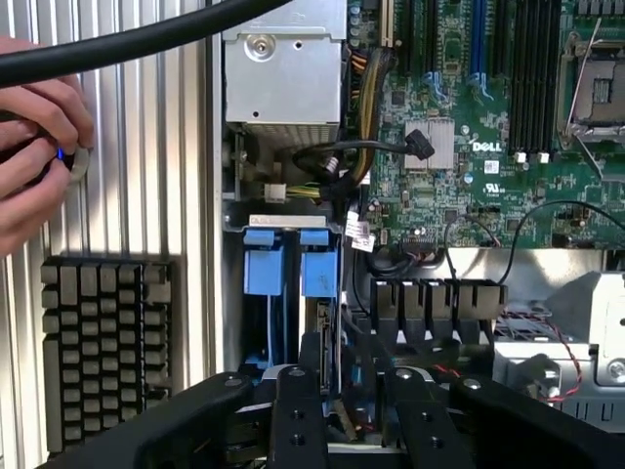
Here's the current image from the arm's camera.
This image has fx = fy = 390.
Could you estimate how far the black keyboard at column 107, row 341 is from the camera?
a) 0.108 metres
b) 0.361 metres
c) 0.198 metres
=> b)
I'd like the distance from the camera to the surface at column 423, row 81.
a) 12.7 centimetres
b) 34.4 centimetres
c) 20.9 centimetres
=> b)
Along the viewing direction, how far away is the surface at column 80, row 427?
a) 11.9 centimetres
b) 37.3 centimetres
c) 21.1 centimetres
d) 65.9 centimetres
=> b)
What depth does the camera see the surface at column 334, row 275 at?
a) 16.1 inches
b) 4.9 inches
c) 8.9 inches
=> c)
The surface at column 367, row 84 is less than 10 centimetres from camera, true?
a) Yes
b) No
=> b)
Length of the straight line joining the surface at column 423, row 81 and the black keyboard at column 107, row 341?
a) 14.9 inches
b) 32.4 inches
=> a)
